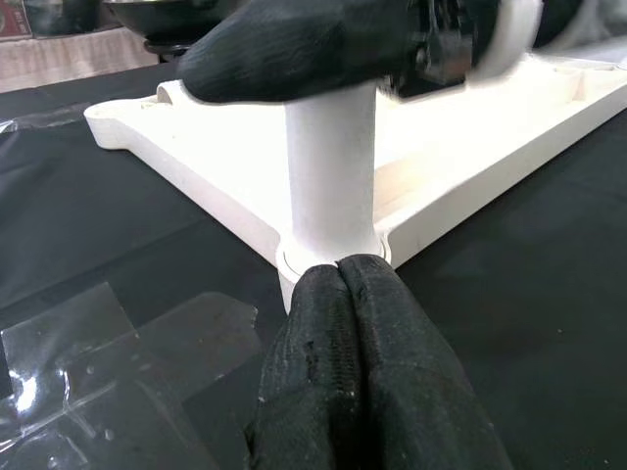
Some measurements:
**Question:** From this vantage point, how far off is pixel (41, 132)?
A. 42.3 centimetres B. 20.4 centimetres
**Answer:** A. 42.3 centimetres

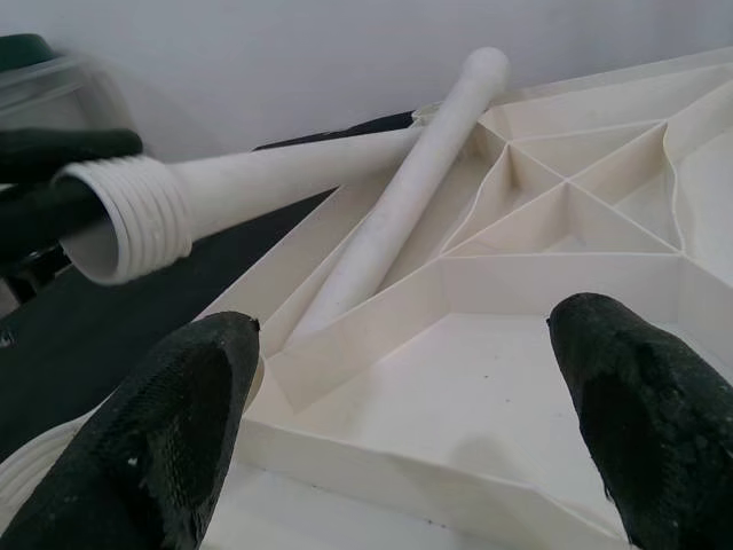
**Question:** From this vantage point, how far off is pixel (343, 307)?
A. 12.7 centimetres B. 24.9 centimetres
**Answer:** B. 24.9 centimetres

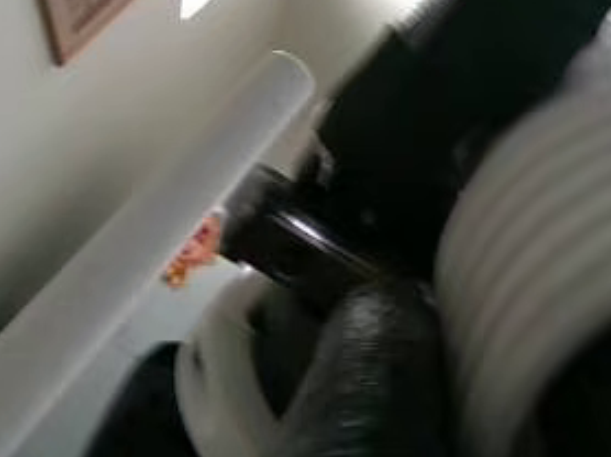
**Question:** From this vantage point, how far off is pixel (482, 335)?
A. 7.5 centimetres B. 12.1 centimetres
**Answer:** A. 7.5 centimetres

